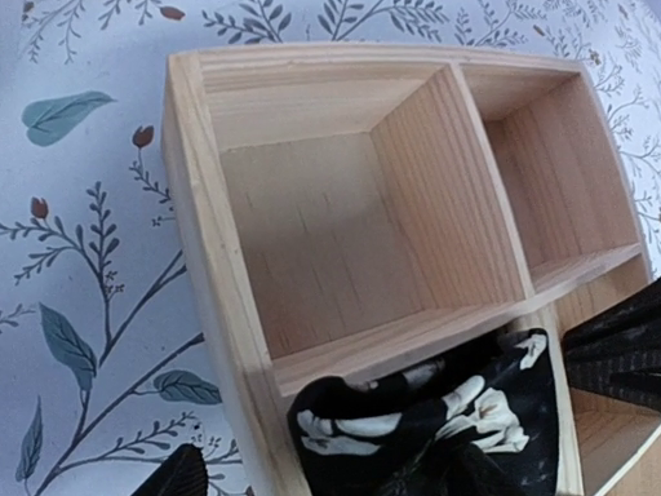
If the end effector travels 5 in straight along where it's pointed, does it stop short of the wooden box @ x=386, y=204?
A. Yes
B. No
B
